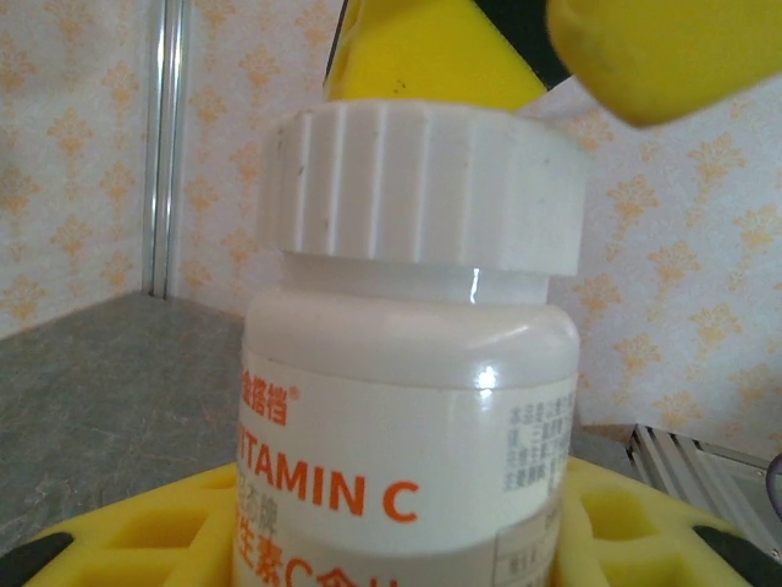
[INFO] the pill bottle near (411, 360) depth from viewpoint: 54mm
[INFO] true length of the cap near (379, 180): 43mm
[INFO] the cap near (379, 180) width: 18mm
